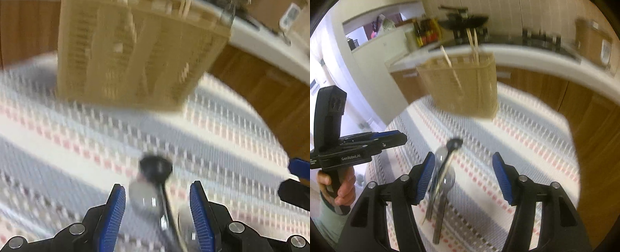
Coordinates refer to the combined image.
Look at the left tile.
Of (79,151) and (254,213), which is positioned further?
(254,213)

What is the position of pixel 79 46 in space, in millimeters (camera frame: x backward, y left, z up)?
(-197, 78, 82)

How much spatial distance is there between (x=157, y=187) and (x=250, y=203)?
0.458 feet

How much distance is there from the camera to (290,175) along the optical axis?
0.32 metres

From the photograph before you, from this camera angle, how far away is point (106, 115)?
26.3 cm

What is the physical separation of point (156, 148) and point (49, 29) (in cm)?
33.8

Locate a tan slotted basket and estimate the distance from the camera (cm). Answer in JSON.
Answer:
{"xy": [139, 47], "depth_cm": 20.7}

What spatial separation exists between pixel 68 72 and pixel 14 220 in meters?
0.17

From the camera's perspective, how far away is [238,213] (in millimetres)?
240

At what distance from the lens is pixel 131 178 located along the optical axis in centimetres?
22.4

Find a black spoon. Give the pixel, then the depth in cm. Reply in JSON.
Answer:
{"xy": [155, 167], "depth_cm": 23.3}

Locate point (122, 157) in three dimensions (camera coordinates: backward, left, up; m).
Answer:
(-0.236, 0.037, -0.035)

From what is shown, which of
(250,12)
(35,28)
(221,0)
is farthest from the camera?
(250,12)

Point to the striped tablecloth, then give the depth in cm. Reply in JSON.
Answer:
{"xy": [23, 150], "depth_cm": 19.6}

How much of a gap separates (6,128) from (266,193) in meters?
0.36

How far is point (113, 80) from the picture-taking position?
239 mm

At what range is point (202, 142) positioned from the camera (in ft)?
0.96

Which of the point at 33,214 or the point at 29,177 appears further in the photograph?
the point at 29,177

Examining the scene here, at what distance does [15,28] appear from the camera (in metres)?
0.34

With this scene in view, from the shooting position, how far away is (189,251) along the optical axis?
0.19 meters
